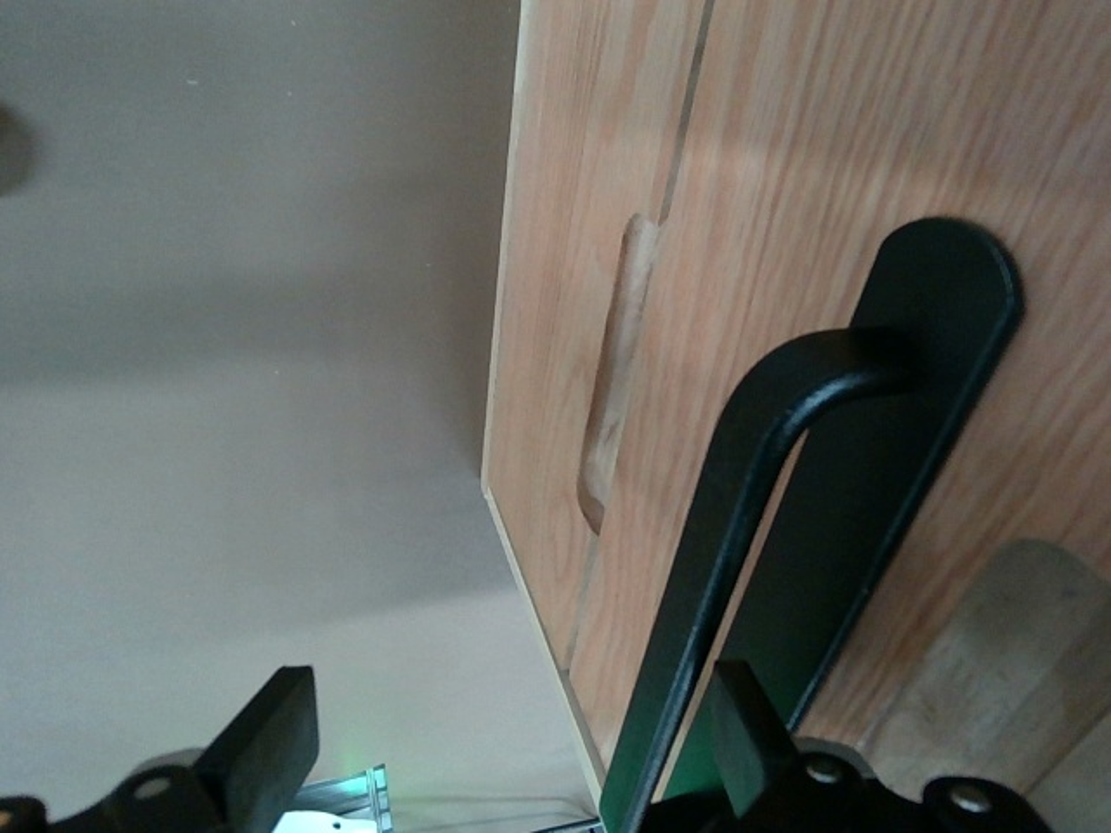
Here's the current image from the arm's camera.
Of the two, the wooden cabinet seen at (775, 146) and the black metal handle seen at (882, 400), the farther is the wooden cabinet.
